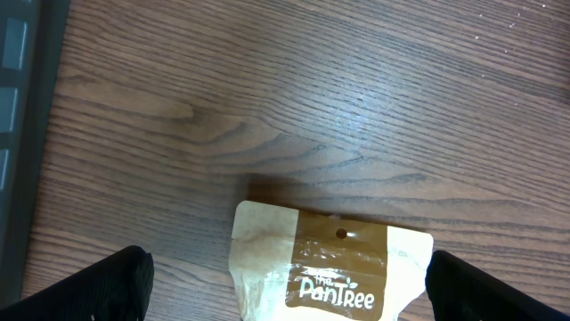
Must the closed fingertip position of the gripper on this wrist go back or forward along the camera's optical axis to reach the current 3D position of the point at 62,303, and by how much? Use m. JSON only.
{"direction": "back", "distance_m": 0.034}

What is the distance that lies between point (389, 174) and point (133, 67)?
0.682ft

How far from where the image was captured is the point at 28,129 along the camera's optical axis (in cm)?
18.5

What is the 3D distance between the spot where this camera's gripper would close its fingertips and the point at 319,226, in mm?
113

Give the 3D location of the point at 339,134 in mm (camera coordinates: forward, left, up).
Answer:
(220, -40, 21)

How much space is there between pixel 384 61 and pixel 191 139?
154 mm

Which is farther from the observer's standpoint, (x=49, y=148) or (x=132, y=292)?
(x=49, y=148)

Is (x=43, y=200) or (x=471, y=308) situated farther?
(x=43, y=200)

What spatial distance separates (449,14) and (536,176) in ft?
0.485

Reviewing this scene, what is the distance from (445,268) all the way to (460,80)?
18.1cm

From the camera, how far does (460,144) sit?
8.87 inches

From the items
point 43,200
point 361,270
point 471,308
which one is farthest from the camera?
point 43,200

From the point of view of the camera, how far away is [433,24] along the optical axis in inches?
8.26

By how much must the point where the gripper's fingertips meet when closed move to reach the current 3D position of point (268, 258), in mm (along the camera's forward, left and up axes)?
(100, 12, -32)

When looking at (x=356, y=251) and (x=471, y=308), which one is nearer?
(x=471, y=308)

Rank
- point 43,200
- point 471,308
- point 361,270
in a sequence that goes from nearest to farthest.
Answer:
point 471,308, point 361,270, point 43,200

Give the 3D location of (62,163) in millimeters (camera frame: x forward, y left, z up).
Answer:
(216, 170, -2)

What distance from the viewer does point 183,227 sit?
228 mm

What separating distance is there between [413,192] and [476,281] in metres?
0.166

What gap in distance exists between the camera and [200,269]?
23.4 cm

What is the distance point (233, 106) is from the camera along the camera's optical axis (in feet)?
0.703

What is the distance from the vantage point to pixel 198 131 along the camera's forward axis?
21.6 cm

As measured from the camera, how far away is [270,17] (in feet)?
0.673

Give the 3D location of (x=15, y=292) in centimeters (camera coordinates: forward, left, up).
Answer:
(22.2, 21.0, -10.2)

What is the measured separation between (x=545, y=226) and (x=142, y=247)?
1.090 feet

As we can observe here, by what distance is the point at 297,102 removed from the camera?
0.215 metres

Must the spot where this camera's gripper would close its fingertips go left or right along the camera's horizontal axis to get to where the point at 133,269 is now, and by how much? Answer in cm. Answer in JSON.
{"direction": "left", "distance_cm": 4.6}
